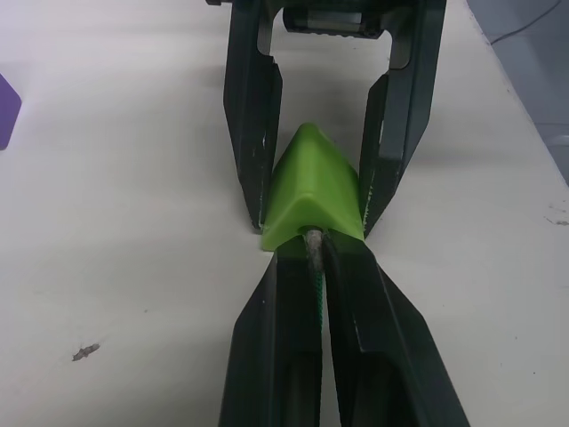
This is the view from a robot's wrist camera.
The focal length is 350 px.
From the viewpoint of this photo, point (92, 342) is 9.6cm away.
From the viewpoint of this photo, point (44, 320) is 10.0cm away.
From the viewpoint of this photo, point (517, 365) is 9.1cm away.
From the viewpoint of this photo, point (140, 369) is 9.2cm away.
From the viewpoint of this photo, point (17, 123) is 14.2cm away.
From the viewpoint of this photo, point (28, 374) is 9.2cm away.
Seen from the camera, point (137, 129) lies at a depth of 13.6cm.
